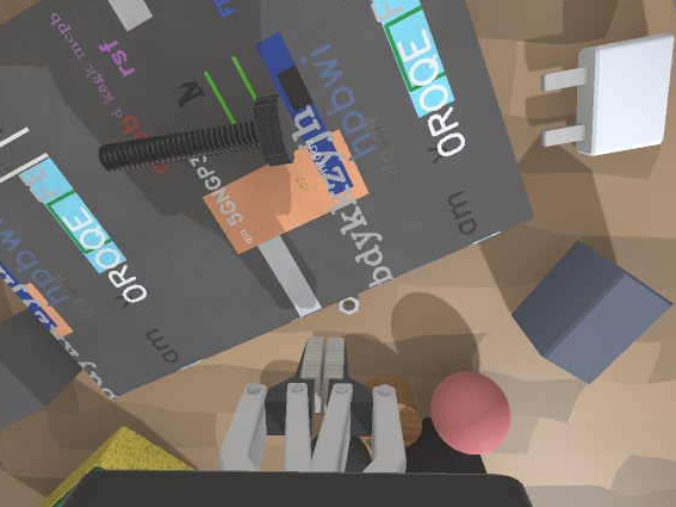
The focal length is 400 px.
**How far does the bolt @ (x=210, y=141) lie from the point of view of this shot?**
14.2 centimetres

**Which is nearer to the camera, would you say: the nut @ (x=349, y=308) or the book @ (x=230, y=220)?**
the book

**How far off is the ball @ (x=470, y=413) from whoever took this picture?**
18.6 centimetres

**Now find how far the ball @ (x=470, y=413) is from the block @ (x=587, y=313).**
7.0 centimetres

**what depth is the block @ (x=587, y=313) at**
16.1 centimetres

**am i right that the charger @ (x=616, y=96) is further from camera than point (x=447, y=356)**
no

